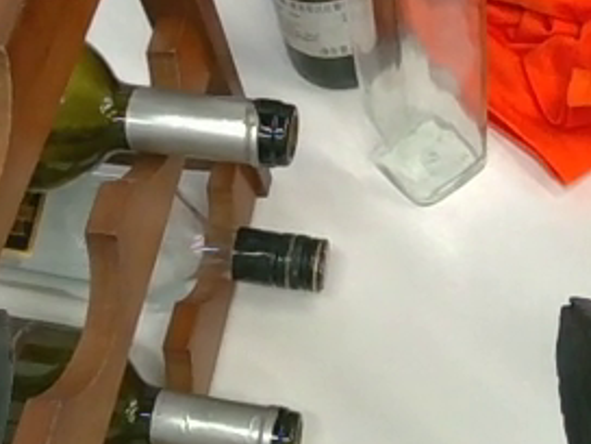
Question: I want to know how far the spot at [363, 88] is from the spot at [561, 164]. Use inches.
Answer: 4.7 inches

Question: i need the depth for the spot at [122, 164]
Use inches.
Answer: 16.3 inches

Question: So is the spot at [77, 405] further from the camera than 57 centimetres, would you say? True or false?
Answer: False

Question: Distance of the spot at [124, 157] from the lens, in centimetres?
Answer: 41.3 centimetres

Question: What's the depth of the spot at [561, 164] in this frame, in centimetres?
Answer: 51.4 centimetres

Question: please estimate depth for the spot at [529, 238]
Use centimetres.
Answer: 51.1 centimetres

